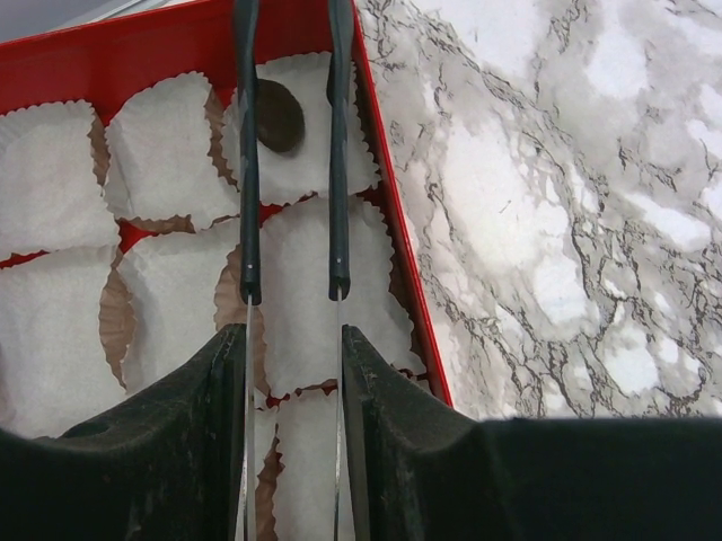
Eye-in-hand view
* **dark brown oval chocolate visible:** 1
